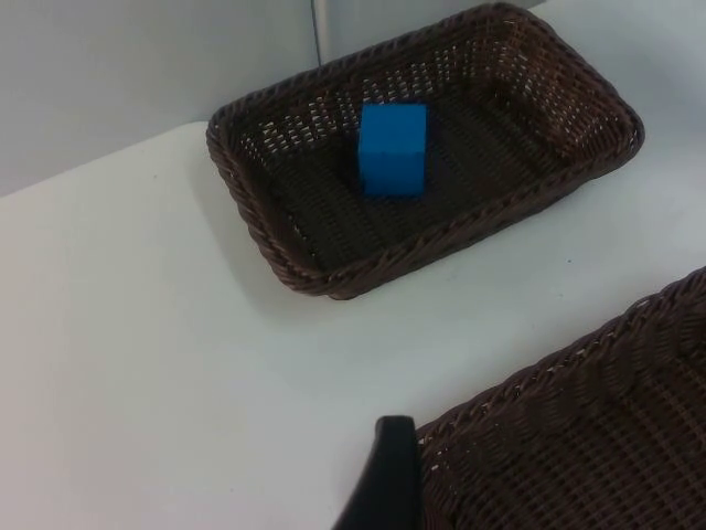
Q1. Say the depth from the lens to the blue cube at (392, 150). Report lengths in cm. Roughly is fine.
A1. 49 cm.

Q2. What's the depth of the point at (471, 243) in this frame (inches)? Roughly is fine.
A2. 21 in.

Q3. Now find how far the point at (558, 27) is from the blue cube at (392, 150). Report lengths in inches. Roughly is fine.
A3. 11 in.

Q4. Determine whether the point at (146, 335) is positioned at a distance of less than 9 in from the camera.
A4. No.

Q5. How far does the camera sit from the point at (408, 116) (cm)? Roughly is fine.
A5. 51 cm.

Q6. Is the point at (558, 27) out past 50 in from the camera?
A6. No.

